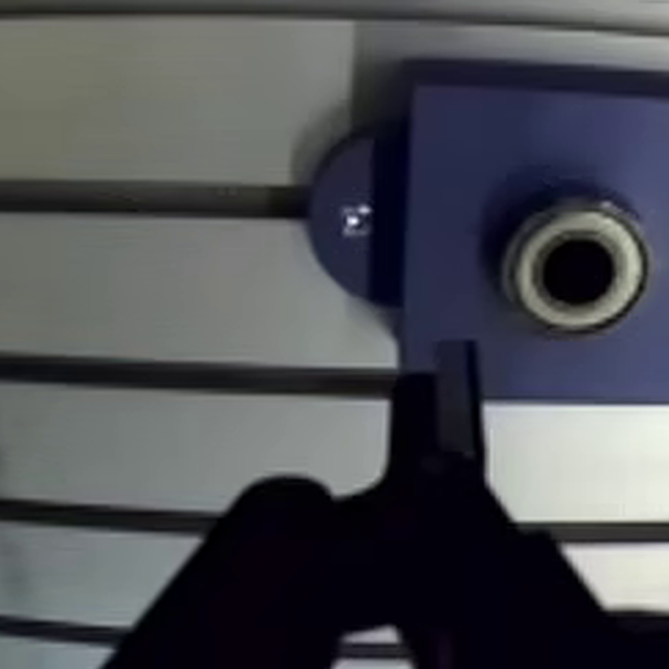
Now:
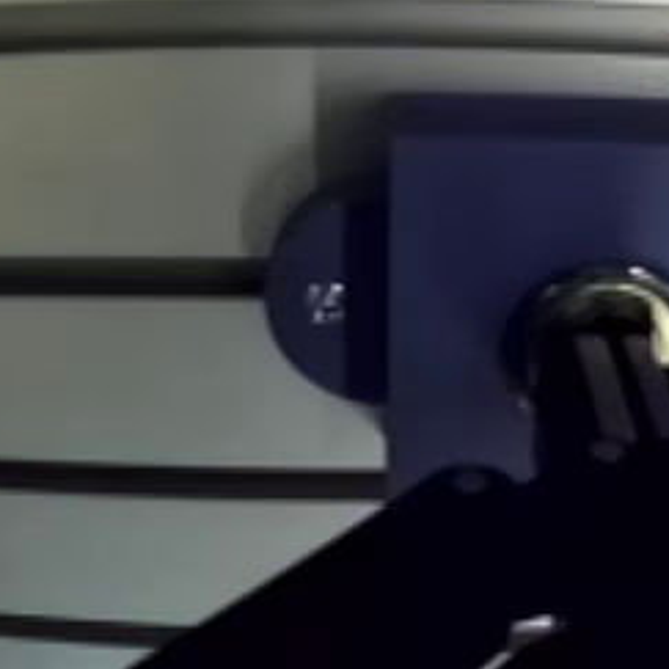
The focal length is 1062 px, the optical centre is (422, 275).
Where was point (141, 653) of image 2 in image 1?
[178, 540]
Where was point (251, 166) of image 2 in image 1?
[300, 113]
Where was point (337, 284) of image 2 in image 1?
[365, 206]
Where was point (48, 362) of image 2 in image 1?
[122, 272]
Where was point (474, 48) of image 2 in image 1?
[478, 24]
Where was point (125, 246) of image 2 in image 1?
[194, 175]
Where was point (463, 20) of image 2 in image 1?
[470, 3]
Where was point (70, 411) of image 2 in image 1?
[137, 315]
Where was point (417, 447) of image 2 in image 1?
[425, 337]
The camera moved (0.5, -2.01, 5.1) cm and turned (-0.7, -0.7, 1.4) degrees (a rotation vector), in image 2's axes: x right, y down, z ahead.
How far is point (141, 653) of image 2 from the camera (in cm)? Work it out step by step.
Match in image 1: (178, 540)
Lens distortion: too large to triangulate
Depth ≈ 24.8 cm
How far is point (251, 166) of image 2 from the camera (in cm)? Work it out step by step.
Match in image 1: (300, 113)
Lens distortion: small
With the camera's turn undone = (300, 113) rotated by (0.7, 0.7, -1.4) degrees = (309, 103)
Disparity in y = 103 - 166 = -63 px
Pixels from centre = 103 - 275 = -172 px
Depth = (focal length · move down - pixels from centre · move ahead) / disparity = (1062 · (-2.01) - (-172) · 5.1) / (-63) = (-2134.62 - (-877.2)) / (-63) = -1257.42 / (-63) = 20.0 cm
